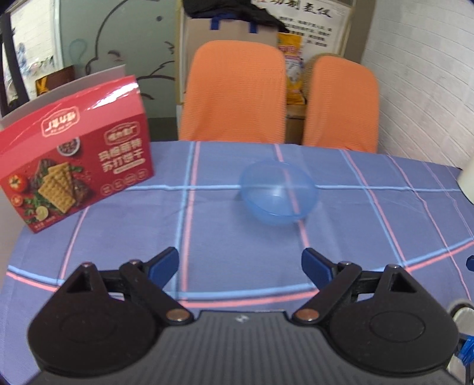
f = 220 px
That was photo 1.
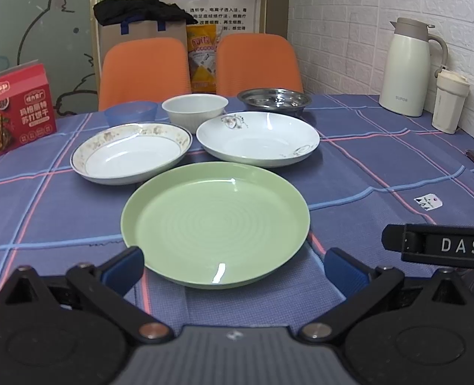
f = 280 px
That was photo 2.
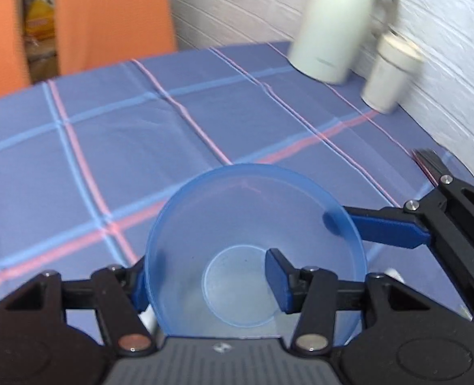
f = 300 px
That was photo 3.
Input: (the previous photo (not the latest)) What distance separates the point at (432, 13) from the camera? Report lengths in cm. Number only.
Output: 49.2
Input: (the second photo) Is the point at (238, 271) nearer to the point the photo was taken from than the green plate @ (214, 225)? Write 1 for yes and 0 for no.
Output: 1
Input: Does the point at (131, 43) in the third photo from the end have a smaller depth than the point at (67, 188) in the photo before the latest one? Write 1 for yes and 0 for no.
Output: 0
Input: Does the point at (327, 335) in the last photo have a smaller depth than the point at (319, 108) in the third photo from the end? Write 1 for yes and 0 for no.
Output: 1
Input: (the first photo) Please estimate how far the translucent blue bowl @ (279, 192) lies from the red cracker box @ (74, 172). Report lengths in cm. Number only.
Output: 28.6
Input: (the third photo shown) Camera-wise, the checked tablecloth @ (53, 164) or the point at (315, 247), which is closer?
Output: point at (315, 247)
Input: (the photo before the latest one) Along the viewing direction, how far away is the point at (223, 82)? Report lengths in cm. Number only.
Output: 101.1
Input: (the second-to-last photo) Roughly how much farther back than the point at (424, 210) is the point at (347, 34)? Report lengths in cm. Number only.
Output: 60.6
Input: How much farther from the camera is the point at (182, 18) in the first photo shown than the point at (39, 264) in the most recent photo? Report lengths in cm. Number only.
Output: 57.1
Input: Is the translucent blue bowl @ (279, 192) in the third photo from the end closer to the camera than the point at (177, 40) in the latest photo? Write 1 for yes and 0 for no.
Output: 1
